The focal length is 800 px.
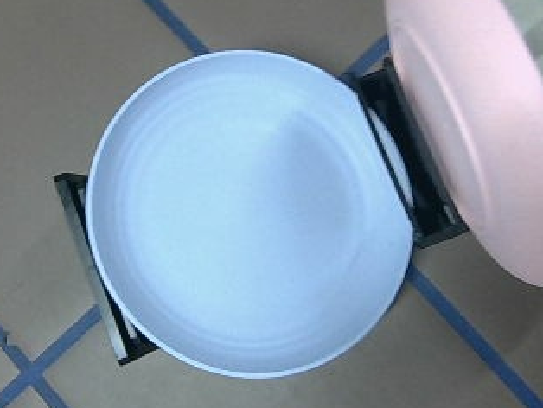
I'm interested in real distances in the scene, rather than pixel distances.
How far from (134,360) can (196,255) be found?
3.62 inches

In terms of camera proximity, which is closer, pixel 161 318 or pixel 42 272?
pixel 161 318

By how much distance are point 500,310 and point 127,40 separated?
0.305m

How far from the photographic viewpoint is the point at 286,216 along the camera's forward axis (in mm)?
506

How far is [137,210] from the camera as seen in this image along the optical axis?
0.489 metres

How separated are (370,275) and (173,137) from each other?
147 millimetres

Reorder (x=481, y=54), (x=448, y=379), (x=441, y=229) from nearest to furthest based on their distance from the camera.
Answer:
(x=481, y=54)
(x=441, y=229)
(x=448, y=379)

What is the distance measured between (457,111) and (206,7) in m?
0.249

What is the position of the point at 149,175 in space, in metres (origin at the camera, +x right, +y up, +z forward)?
(-0.075, 0.018, 0.489)

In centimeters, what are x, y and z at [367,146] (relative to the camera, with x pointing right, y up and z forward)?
(5.9, 3.6, 49.3)

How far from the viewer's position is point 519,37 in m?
0.314

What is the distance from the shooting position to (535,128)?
320 millimetres

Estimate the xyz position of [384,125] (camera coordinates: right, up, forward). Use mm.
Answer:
(65, 45, 460)

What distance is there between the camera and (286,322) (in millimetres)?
495

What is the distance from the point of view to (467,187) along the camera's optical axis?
0.379 m

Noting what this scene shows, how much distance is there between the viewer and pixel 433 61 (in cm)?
35.1

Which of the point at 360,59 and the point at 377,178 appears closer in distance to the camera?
the point at 377,178

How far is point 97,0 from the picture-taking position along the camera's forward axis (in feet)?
1.793

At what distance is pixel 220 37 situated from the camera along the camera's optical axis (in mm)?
539

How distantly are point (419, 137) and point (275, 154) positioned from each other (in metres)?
0.104

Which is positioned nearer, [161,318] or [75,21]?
[161,318]

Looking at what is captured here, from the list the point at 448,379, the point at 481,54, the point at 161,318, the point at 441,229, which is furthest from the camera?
the point at 448,379

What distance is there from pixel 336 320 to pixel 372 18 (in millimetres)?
201
